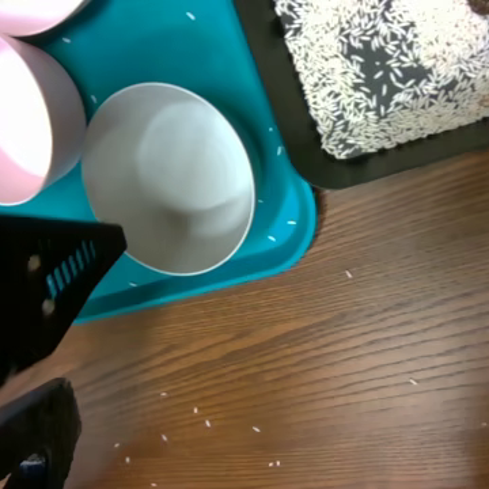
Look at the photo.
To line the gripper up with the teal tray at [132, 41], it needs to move 10 cm left.
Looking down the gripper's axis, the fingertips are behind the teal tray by 25 cm.
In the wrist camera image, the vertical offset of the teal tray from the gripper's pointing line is 7 cm up.
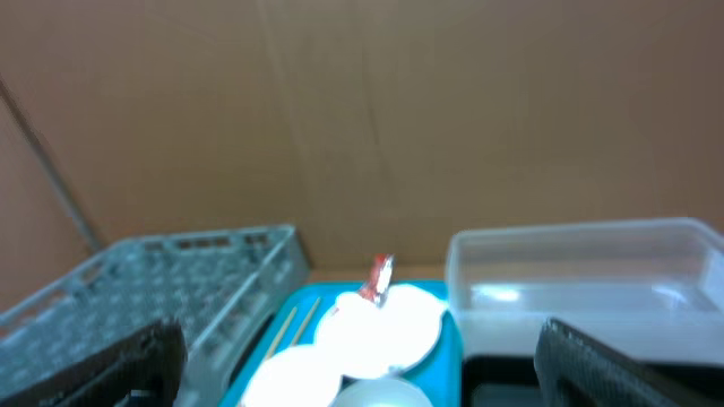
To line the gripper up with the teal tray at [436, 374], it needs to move 10 cm right.
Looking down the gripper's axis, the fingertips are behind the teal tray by 26 cm.
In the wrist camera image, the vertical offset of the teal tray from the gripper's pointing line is 32 cm down.
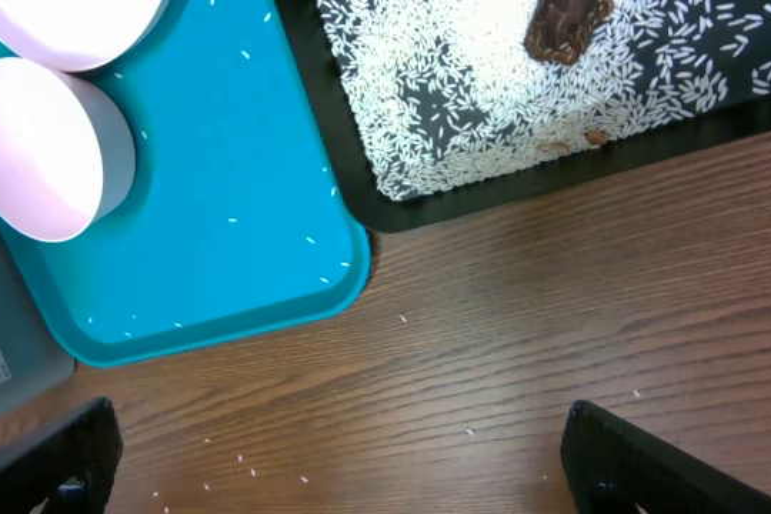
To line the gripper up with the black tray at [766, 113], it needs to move 20 cm right.
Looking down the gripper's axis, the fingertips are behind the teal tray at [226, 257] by 23 cm.
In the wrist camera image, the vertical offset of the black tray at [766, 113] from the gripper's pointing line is 4 cm up.
